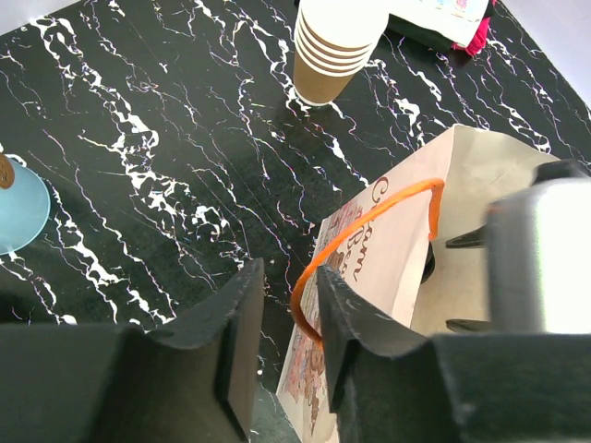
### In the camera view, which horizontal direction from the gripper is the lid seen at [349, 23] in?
right

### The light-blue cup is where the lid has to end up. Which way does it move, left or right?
left

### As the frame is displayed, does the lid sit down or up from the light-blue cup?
up

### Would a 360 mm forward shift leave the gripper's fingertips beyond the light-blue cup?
yep

